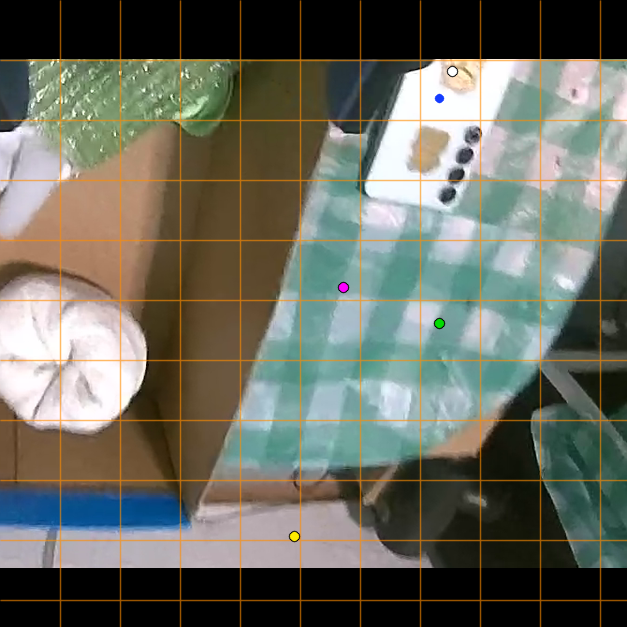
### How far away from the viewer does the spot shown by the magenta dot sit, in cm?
around 39 cm

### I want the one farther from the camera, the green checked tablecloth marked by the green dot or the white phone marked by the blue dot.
the green checked tablecloth

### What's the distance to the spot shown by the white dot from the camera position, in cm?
around 31 cm

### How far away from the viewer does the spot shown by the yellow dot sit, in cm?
around 100 cm

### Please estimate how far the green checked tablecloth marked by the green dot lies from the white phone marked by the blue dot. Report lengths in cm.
around 18 cm

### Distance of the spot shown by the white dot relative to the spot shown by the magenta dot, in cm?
around 16 cm

